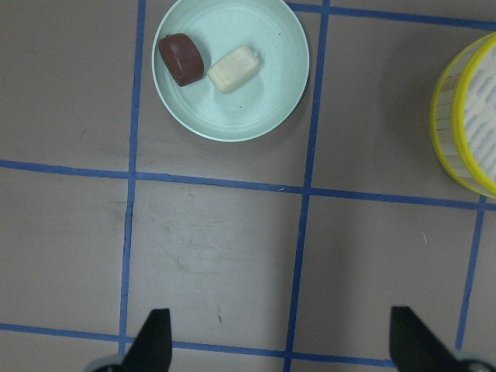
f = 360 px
right of the claw: the green plate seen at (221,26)? (yes/no)
no
What's the remaining forward stroke to the green plate?
33.5 cm
